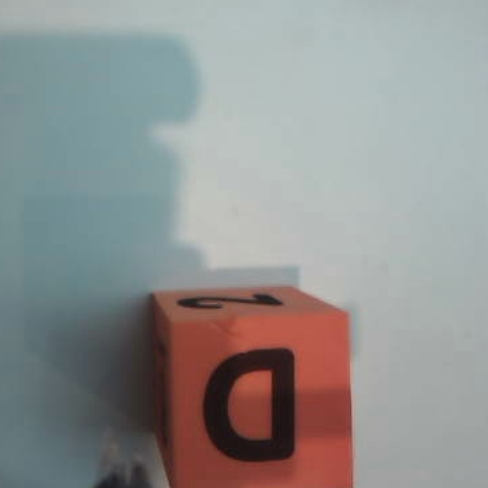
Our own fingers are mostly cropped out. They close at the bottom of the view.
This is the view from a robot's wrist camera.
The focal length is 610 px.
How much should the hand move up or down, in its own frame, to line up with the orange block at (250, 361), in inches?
1.3 down
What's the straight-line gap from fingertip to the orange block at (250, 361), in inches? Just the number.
3.0
